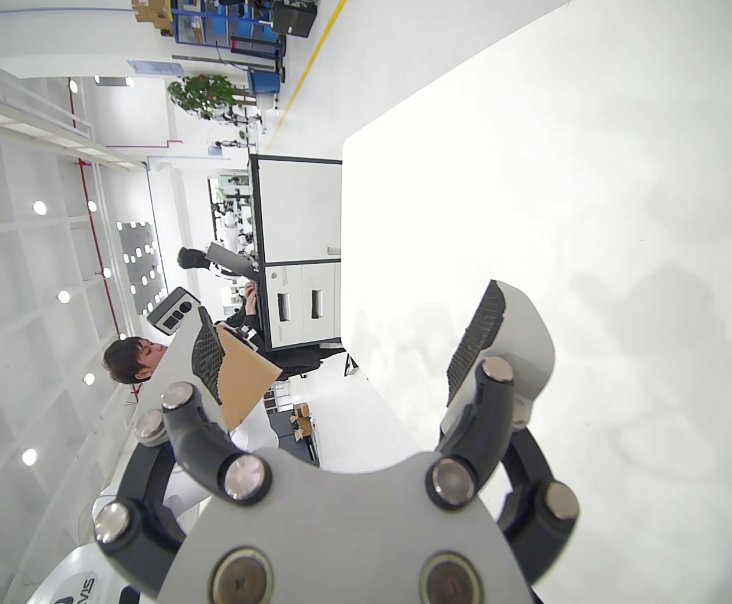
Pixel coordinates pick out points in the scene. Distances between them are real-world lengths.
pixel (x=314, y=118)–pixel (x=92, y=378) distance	20 feet
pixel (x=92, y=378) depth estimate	16 feet
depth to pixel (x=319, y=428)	14 feet
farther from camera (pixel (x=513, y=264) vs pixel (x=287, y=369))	pixel (x=287, y=369)
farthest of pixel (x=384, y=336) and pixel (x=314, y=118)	pixel (x=314, y=118)
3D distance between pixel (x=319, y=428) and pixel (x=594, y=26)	15 feet
